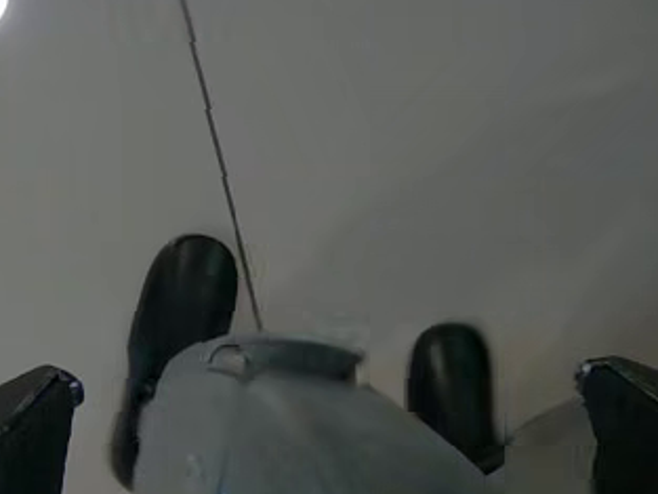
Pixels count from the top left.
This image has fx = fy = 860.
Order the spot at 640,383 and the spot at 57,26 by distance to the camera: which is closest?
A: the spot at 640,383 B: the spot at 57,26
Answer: A
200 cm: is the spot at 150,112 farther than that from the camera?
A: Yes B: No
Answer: B
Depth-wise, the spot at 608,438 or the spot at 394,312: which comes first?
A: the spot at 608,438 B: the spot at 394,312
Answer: A
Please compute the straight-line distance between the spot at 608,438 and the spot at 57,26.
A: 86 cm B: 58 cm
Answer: B
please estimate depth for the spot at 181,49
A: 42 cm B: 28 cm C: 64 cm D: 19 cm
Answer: C
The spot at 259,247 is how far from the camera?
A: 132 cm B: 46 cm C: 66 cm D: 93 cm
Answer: C
